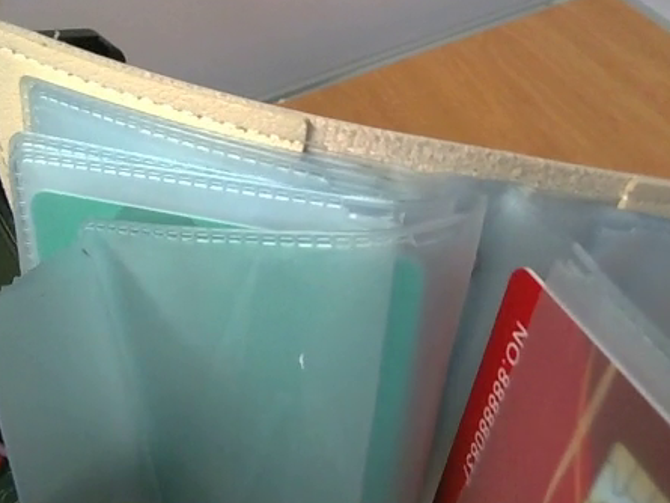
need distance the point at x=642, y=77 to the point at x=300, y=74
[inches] 15.0 in.
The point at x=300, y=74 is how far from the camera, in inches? 28.5 in.
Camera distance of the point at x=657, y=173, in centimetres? 54.4 cm.
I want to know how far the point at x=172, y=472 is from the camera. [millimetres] 79 mm.
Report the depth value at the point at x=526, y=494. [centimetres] 6.8 cm.
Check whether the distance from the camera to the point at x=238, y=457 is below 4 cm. No.
